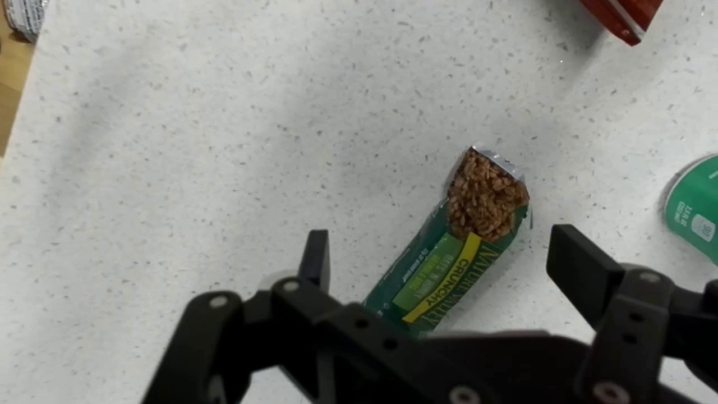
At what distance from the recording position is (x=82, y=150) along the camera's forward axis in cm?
20.4

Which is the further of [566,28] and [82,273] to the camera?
[82,273]

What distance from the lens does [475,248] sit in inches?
8.53

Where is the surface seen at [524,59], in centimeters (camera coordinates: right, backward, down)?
(7.9, -19.9, -6.7)

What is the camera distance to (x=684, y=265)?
26.3 centimetres

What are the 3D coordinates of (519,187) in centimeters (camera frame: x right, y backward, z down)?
(8.1, -21.1, -0.5)

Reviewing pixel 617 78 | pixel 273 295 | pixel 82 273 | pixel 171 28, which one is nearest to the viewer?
pixel 273 295

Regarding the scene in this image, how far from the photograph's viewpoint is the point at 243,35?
18.6cm

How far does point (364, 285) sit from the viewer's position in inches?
9.96

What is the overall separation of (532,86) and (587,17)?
0.038 meters

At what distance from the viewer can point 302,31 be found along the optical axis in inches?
7.35

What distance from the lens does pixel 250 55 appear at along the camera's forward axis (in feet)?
0.622

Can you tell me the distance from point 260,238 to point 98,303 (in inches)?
4.27

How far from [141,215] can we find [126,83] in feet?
0.232

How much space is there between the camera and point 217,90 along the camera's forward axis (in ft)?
0.642

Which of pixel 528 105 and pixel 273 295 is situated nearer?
pixel 273 295

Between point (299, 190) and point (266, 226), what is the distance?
29mm

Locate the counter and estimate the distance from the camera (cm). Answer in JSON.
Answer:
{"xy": [224, 140], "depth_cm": 20.7}
